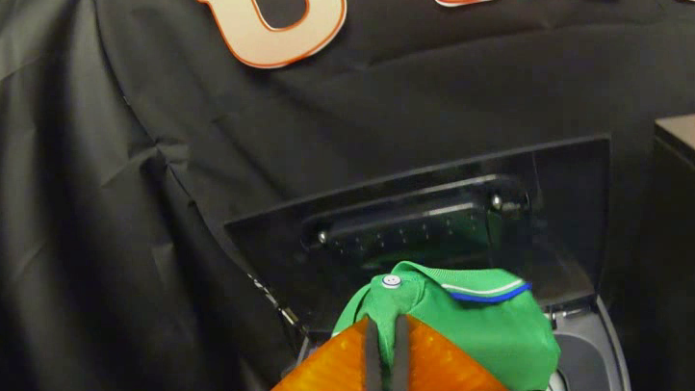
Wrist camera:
the spot at (490, 55) distance from lens (cm) ... 43.7
green garment position in the image ... (478, 322)
camera depth of the spot at (440, 289) (cm) ... 15.6
the black cloth wall located at (435, 94) distance to camera (cm) ... 50.7
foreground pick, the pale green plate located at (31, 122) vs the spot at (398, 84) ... Pale green plate not visible.
